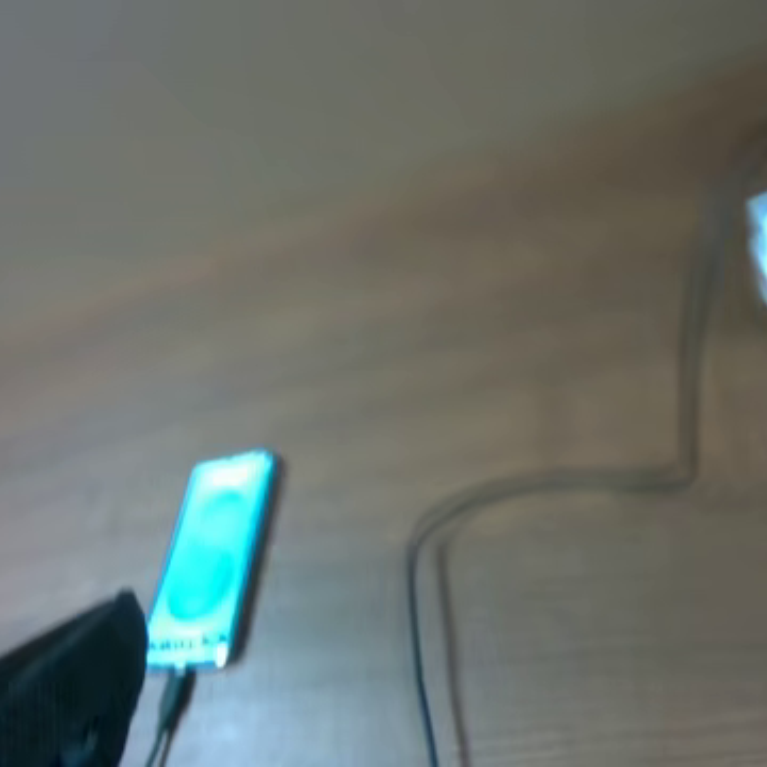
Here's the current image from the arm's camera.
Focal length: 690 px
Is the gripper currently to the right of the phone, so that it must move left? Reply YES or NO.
YES
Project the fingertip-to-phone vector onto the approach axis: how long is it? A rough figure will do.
27 cm
